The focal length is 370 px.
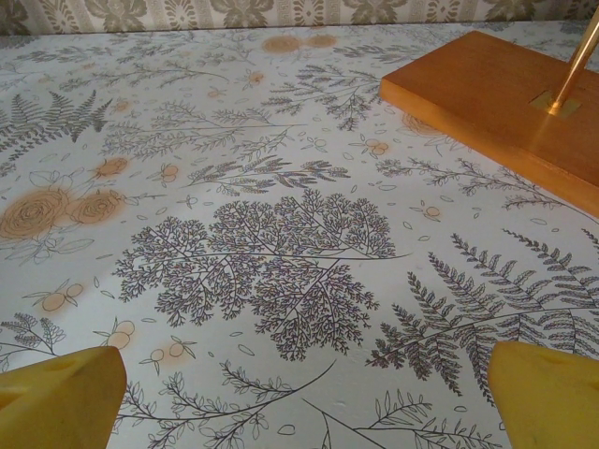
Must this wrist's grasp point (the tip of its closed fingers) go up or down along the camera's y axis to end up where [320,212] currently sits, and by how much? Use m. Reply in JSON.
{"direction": "up", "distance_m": 0.042}

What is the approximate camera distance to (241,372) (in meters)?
0.163

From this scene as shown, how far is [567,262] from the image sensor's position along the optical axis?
190 millimetres

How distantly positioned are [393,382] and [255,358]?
6.2 centimetres

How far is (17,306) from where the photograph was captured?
0.191m

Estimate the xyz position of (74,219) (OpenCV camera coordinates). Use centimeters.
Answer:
(-14.4, -0.3, 22.9)

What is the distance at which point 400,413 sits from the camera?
0.149 meters

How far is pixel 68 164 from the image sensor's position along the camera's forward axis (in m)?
0.265

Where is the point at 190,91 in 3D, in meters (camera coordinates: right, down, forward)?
(-0.098, -0.117, 0.320)

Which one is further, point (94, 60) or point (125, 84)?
point (94, 60)

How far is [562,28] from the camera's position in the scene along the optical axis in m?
0.359

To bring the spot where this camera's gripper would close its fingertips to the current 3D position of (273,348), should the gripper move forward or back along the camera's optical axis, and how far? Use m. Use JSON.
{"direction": "forward", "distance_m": 0.076}

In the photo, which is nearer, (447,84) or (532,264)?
(532,264)

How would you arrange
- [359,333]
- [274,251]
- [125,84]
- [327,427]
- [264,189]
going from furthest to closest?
[125,84], [264,189], [274,251], [359,333], [327,427]

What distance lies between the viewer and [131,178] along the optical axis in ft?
0.823

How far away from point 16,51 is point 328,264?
431 millimetres

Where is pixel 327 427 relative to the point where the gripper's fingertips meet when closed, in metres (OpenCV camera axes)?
(0.009, 0.047, 0.054)

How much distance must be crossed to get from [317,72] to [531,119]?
177 millimetres

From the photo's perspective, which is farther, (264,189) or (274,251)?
(264,189)

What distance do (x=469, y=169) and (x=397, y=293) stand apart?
0.108 metres

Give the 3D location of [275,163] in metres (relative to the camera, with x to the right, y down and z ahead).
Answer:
(-0.018, -0.042, 0.252)

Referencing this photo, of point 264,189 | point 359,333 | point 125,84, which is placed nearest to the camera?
point 359,333

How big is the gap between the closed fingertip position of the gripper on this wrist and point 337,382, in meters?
0.074

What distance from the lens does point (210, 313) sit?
183 mm

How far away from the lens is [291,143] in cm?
26.5

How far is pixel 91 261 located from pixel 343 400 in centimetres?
15.8

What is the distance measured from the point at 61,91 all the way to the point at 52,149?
0.091 meters
